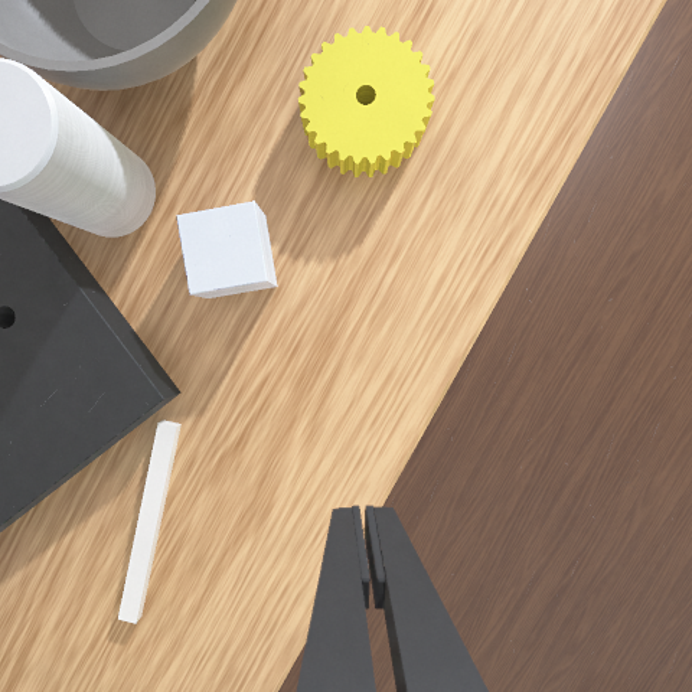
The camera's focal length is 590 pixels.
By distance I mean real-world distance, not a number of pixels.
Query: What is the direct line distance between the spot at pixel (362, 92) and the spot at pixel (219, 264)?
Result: approximately 8.8cm
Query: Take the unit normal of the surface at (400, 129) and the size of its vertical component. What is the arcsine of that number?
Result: approximately 90°
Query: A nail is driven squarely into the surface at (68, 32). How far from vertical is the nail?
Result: approximately 39°
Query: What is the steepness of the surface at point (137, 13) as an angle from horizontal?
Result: approximately 0°
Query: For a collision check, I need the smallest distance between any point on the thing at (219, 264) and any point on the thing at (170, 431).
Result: approximately 5.5cm
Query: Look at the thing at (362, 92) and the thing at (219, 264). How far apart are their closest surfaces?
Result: approximately 3.3cm
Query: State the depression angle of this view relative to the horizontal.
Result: approximately 88°
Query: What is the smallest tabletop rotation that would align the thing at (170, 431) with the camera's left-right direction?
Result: approximately 78°
